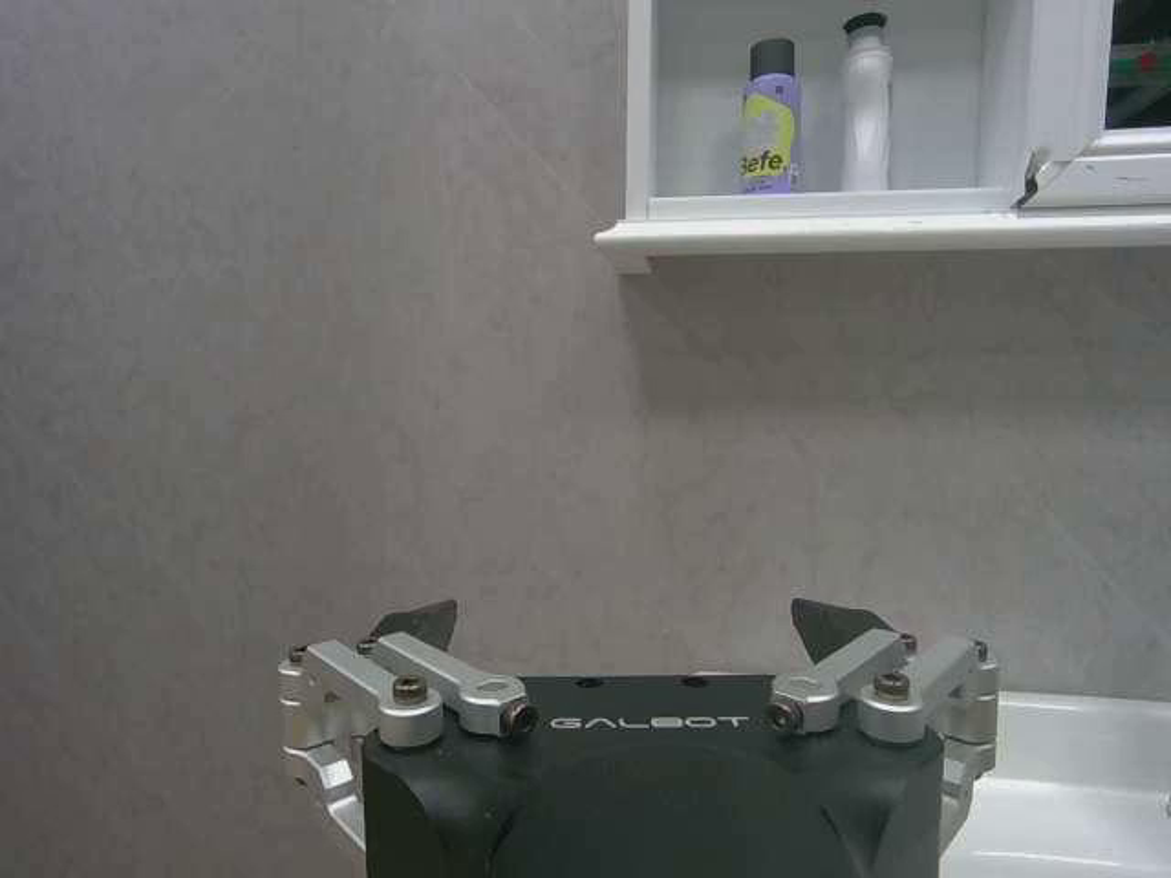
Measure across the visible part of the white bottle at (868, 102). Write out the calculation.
Real span ≈ 3.4 cm
Edge pixels: (845, 102), (891, 102)
Span in pixels = 891 - 845 = 46 px
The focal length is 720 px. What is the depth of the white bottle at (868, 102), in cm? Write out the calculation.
Depth = focal length * real span / span in pixels = 720 * 3.4 / 46 = 53.2 cm
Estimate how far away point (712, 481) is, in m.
0.649
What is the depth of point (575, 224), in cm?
65.4
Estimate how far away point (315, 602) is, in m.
0.731
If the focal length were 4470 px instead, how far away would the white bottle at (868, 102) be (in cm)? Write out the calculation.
Depth = focal length * real span / span in pixels = 4470 * 3.4 / 46 = 330.4 cm
